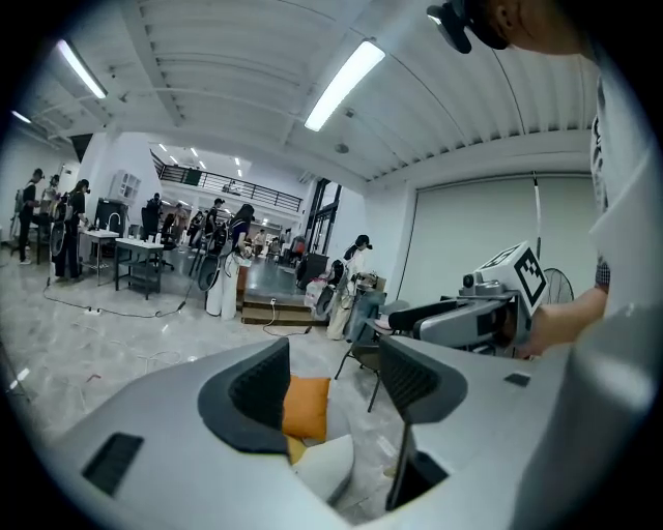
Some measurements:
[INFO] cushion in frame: Yes
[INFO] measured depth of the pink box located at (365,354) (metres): Not in the image
